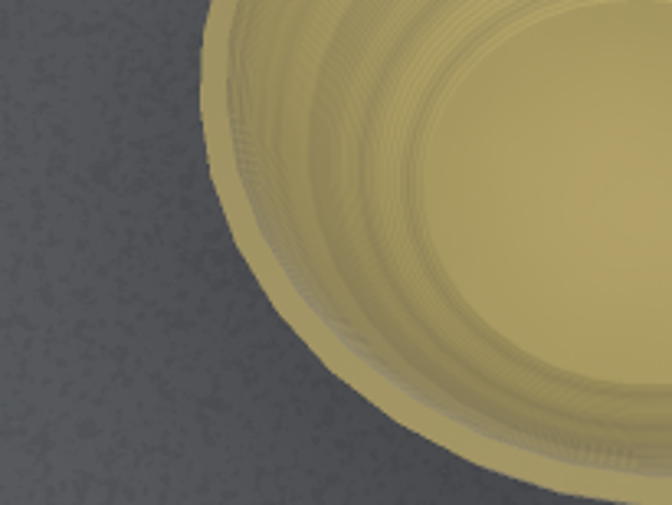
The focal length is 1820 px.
Tell me the distance from the camera to the spot at pixel (460,54). Answer in cm. Format: JSON
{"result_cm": 24.1}
In this picture, how far from the camera is the spot at pixel (18,503), in cm? Format: JSON
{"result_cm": 22.4}
need distance the spot at pixel (211,300) to the spot at pixel (18,503)
Answer in cm. Format: JSON
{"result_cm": 3.6}
Could you estimate how far the spot at pixel (211,300) is from the camera, in cm? Format: JSON
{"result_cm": 23.4}
how far away is the spot at pixel (175,309) from the camera in this shot
Answer in cm. Format: JSON
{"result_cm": 23.4}
Let me check the distance from the spot at pixel (21,11) to the spot at pixel (175,309). Answer in cm. Format: JSON
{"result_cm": 5.2}
Camera-to-spot at pixel (21,11) range, in cm? Format: JSON
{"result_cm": 25.5}
